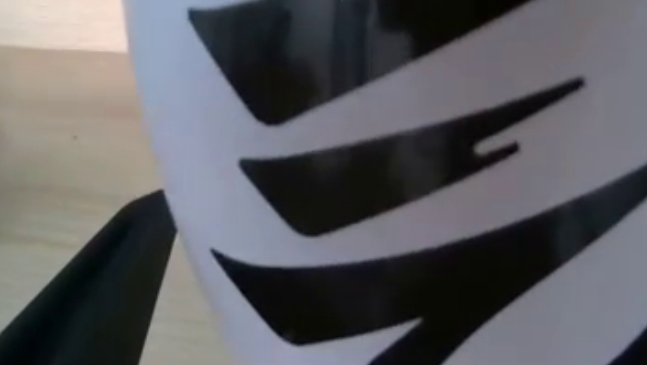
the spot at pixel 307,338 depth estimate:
7 cm
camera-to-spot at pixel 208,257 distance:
7 cm
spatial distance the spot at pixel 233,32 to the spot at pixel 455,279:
3 cm
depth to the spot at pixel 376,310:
6 cm
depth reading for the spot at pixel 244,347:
8 cm
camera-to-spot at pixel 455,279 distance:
6 cm
